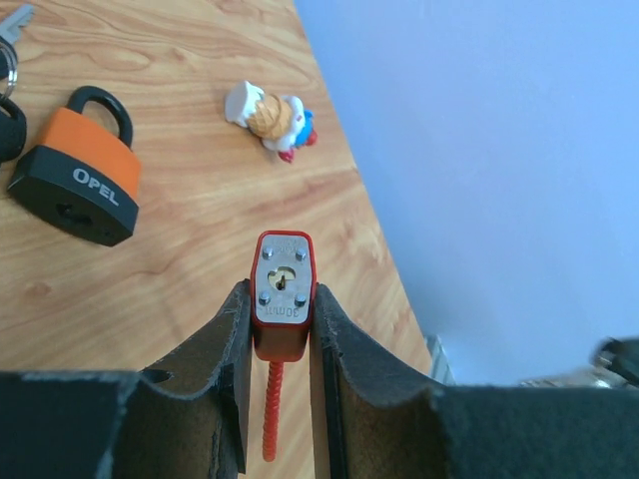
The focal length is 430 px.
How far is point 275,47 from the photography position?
1.352ft

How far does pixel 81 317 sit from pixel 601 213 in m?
0.539

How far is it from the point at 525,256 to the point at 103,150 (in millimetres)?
509

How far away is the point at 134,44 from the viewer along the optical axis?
237 mm

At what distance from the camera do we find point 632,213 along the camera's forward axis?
1.629 ft

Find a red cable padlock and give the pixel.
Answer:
(285,272)

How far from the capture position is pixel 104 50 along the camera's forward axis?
0.707 ft

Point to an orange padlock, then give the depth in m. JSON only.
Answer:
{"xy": [80, 180], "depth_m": 0.153}

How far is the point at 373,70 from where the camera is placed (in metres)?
0.549

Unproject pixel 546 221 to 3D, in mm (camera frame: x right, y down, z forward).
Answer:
(267, -22, 527)

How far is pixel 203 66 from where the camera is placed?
0.294 metres

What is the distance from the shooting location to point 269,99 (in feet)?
0.986

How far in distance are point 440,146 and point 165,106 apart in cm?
38.5

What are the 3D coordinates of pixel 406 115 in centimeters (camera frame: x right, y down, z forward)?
(10.8, -15.5, 55.0)

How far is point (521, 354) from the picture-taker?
578 millimetres

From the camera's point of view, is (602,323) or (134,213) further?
(602,323)

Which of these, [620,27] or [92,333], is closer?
[92,333]

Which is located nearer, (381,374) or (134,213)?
(381,374)

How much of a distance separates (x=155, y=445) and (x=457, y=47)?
1.829ft
